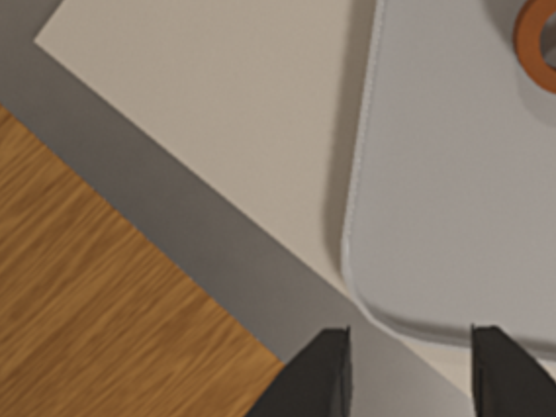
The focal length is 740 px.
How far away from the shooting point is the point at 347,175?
0.38 m

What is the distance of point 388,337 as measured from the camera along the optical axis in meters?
0.41

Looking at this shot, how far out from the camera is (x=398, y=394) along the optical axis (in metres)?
0.42

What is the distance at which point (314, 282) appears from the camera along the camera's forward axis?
1.339 feet

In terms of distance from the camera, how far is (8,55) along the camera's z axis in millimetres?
392
